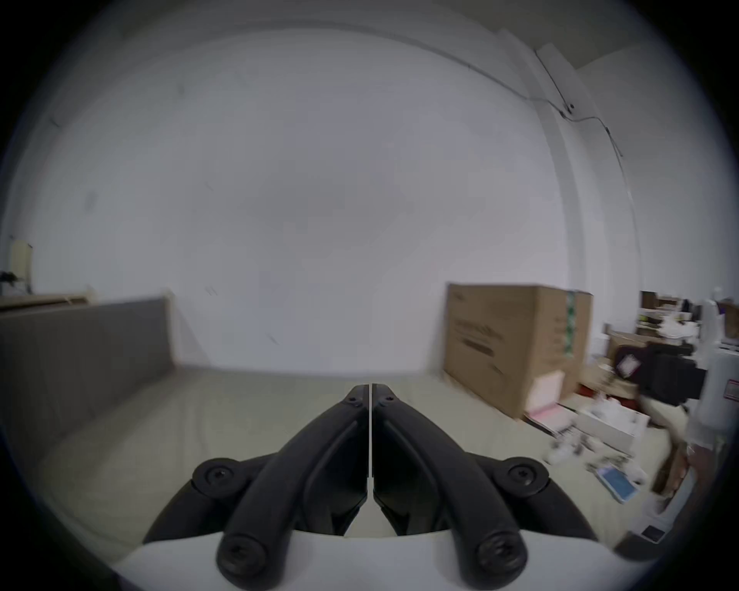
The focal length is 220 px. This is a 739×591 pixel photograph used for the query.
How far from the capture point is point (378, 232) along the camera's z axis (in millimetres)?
1097

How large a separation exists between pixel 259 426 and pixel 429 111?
6.302 ft

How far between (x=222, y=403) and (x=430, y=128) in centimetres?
183.4

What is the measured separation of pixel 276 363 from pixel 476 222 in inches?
55.57

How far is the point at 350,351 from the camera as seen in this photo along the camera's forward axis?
1.093 metres

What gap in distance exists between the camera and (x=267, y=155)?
3.061 feet

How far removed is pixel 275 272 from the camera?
39.14 inches

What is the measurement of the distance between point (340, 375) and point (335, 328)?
0.244 metres

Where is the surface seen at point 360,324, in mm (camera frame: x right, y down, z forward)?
(-50, 144, 1099)

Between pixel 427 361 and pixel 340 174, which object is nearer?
pixel 340 174

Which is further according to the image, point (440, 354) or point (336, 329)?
point (440, 354)

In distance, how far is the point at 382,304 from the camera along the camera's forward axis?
1121 millimetres

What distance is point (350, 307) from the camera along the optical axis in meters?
1.086

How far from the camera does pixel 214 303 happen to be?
92.9 centimetres

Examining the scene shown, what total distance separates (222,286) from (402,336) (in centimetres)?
97.0

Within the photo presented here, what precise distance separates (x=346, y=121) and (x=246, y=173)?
0.644 metres

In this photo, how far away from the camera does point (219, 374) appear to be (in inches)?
33.84

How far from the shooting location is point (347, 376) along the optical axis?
1.045m

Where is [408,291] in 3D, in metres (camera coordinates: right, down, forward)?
(0.207, -0.025, 1.151)

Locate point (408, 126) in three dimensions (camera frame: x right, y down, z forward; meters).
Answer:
(0.240, -1.072, 1.091)
